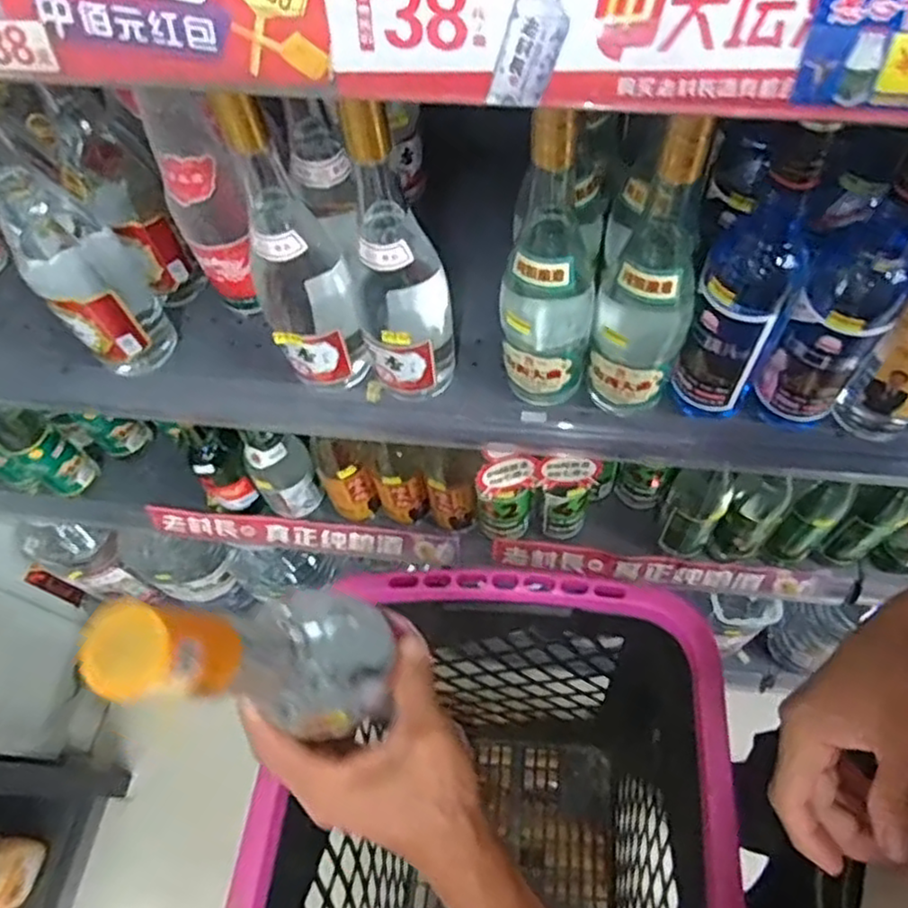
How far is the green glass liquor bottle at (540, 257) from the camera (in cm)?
49.8
